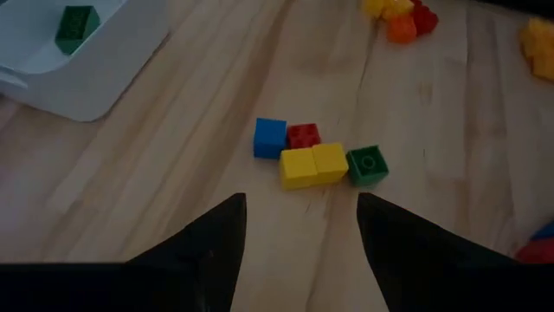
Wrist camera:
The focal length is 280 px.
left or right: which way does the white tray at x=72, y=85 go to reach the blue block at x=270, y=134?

Right.

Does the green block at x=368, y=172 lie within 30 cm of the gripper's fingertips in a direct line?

Yep.

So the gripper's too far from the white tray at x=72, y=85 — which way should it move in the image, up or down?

Up.

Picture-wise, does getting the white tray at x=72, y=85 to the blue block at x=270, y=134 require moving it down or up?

Down.

